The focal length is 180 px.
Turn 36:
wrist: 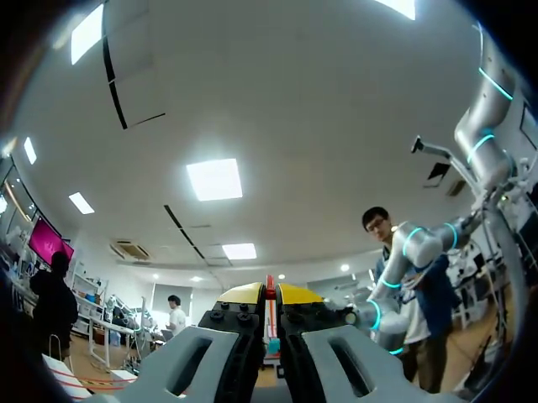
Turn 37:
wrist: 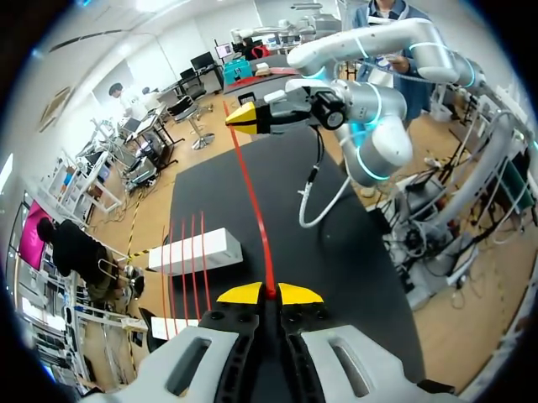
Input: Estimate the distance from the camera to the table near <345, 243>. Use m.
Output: Roughly 0.46 meters.
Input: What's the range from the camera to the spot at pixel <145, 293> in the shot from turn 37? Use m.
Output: 1.32 meters or so.
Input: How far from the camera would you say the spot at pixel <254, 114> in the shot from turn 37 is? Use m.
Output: I'd say 0.24 meters.
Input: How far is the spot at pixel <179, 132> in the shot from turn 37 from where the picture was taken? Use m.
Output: Roughly 2.91 meters.
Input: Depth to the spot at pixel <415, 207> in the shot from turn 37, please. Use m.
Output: Roughly 0.86 meters from the viewpoint.
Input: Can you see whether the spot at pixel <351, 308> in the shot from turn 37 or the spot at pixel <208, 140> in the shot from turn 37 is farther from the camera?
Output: The spot at pixel <208, 140> in the shot from turn 37 is more distant.
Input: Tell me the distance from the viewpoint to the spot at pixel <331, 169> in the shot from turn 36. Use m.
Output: It's 2.00 meters away.
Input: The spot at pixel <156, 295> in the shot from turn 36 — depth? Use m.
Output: Roughly 4.66 meters from the viewpoint.
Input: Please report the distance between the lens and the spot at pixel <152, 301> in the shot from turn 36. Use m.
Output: About 4.47 meters from the camera.
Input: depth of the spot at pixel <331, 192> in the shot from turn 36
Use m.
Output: 2.31 meters from the camera.
